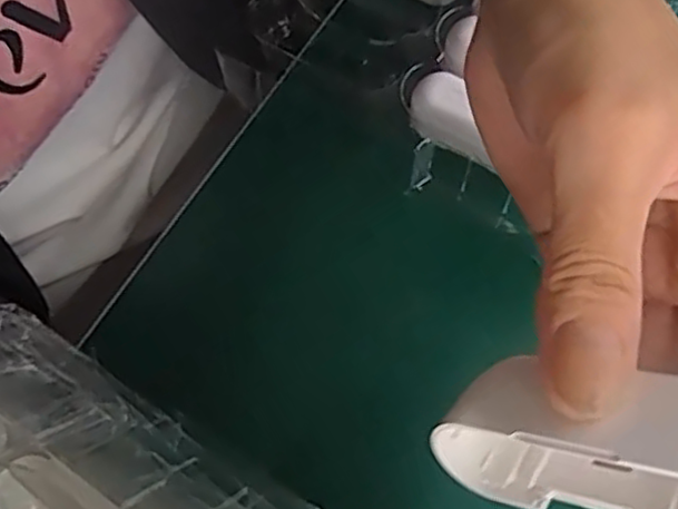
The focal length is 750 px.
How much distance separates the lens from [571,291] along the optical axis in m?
0.149

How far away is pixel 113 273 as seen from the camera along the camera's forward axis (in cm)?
39.0

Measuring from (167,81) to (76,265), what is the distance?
103 millimetres

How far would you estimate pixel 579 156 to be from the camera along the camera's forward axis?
5.82 inches

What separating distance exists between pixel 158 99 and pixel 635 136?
292mm

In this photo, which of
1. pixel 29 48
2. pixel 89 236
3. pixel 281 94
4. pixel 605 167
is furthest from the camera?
pixel 89 236

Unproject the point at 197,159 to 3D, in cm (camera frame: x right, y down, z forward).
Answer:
(-7.4, -5.0, 40.2)

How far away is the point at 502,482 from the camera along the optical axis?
6.46 inches

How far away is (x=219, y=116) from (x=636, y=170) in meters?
0.287

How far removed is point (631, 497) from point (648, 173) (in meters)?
0.066

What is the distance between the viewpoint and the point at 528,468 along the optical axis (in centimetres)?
16.1

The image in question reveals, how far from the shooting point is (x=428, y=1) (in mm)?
341

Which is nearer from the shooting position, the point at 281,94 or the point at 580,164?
the point at 580,164

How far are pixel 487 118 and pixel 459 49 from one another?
11.5 centimetres

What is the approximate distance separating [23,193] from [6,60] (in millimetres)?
106

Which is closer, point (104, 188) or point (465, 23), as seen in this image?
point (465, 23)

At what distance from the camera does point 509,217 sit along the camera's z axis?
0.308 m

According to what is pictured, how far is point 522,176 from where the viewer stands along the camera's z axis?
0.205 metres

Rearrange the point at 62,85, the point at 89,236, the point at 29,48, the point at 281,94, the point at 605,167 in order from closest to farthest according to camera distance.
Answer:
the point at 605,167 < the point at 29,48 < the point at 62,85 < the point at 281,94 < the point at 89,236

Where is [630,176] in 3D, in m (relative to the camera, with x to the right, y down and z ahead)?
(0.058, -0.016, 0.145)

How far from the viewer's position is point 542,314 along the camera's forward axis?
0.154 metres

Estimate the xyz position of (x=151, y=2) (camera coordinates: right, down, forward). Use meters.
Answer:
(-0.073, -0.100, 0.299)

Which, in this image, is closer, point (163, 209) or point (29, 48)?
point (29, 48)
